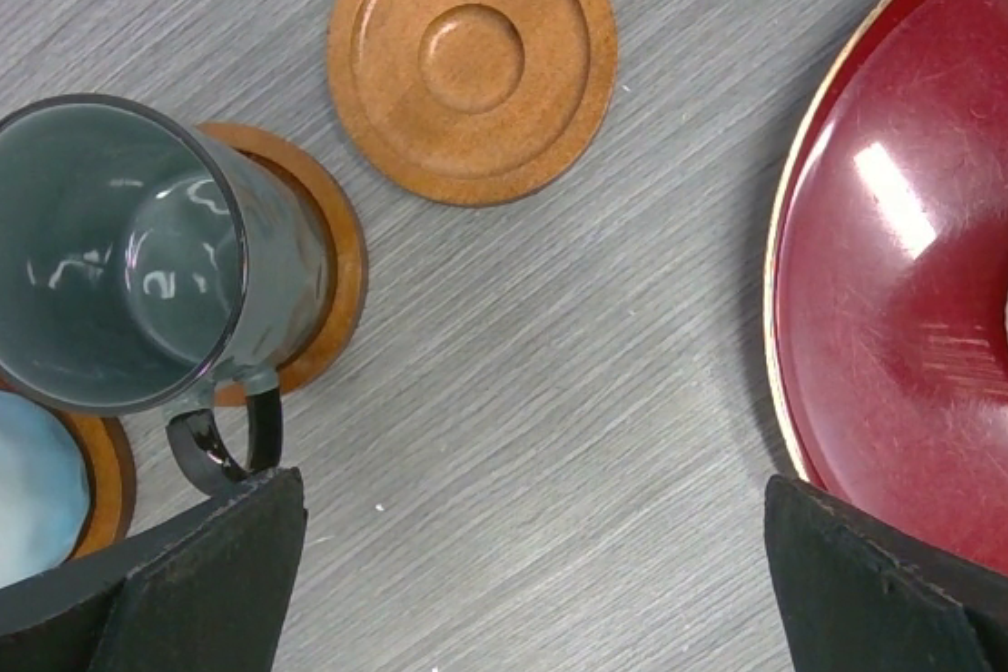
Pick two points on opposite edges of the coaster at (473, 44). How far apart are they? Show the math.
Real span ≈ 10.7 cm
Opposite edges: (329, 79), (612, 79)
Span in pixels = 612 - 329 = 283 px
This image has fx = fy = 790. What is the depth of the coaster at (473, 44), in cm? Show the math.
Depth = focal length × real span / span in pixels = 790 × 10.7 / 283 = 29.9 cm
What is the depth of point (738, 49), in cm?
29.6
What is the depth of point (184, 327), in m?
0.299
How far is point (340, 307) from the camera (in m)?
0.304
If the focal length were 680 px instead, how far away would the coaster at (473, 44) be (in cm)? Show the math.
Depth = focal length × real span / span in pixels = 680 × 10.7 / 283 = 25.7 cm
